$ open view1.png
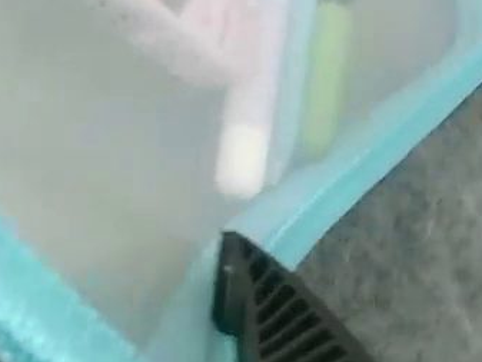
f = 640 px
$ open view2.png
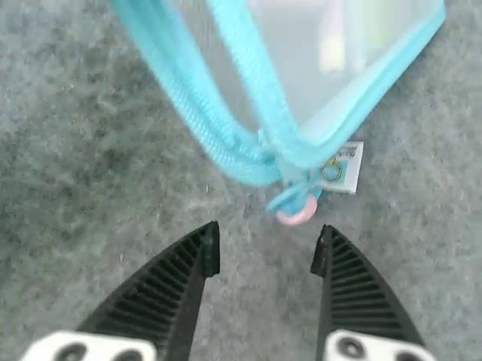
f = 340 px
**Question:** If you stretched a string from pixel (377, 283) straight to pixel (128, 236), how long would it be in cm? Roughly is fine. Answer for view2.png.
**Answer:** 13

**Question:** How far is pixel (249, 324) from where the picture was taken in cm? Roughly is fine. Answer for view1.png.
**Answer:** 10

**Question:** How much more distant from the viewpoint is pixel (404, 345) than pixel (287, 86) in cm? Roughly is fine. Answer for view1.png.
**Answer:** 3

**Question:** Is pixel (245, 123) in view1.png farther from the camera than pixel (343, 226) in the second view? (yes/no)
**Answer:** no

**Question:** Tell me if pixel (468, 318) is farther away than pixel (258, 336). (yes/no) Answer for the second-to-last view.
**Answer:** yes

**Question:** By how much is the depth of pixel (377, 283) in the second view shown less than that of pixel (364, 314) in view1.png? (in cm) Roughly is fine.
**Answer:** 11

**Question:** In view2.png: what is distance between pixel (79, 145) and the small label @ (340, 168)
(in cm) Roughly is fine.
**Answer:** 15

